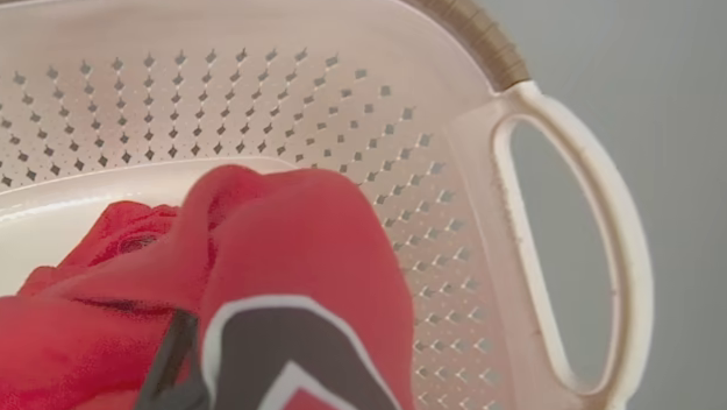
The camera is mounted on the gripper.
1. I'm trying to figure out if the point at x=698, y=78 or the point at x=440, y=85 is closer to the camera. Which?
the point at x=440, y=85
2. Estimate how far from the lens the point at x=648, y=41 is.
~44.6 centimetres
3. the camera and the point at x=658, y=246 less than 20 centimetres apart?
no
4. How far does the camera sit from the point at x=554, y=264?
~38.6 centimetres
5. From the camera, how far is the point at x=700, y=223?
~42.8 centimetres
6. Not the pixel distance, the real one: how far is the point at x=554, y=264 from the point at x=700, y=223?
~11.3 centimetres
